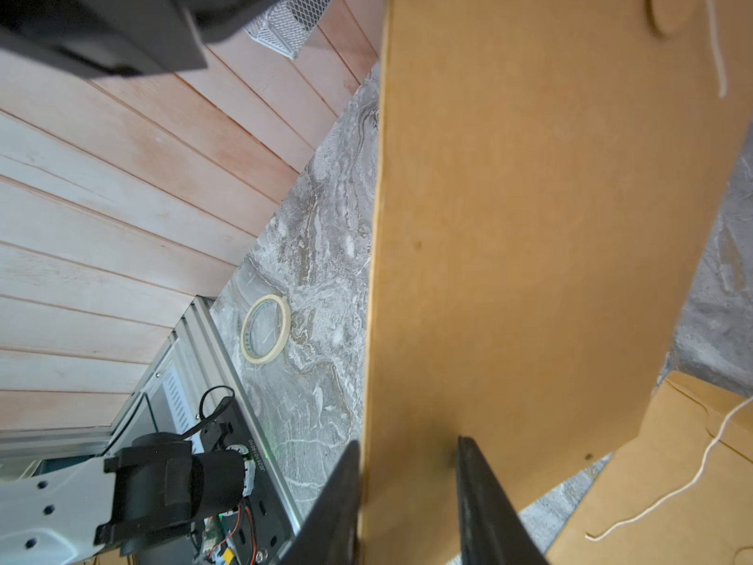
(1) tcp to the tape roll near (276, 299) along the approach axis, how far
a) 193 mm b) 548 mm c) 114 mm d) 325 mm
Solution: d) 325 mm
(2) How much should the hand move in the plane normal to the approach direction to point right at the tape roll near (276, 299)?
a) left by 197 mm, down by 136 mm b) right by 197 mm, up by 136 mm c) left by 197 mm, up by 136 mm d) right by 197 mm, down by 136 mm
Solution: a) left by 197 mm, down by 136 mm
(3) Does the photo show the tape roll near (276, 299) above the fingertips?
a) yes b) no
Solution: a) yes
